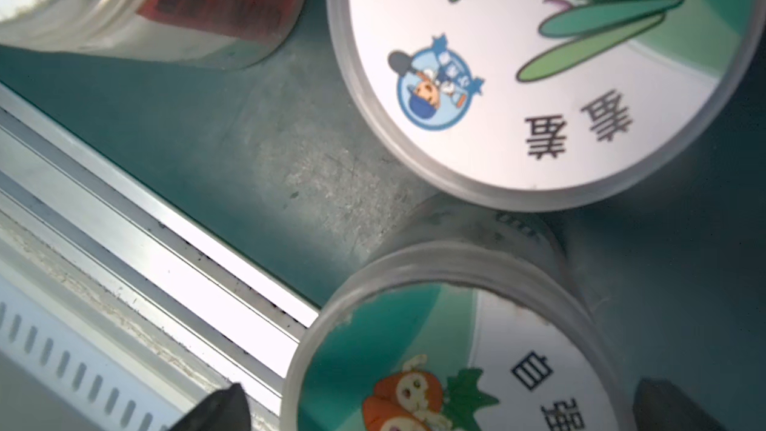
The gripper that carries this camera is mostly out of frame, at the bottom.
- the container seen at (459, 423) lateral offset from the jaws: 0.6 centimetres to the right
- viewer distance to the container seen at (459, 423): 8.6 centimetres
